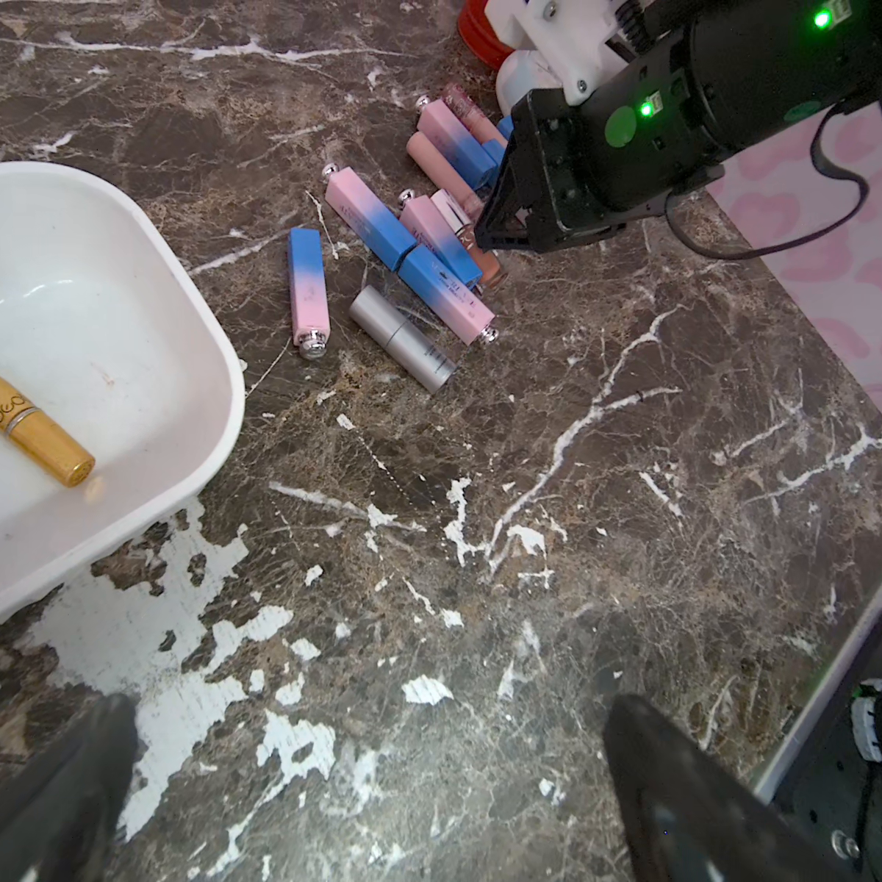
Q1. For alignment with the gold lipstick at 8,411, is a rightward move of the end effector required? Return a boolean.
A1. False

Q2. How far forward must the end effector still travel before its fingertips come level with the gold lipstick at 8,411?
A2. ~5.8 inches.

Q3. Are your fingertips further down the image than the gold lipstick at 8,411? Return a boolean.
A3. True.

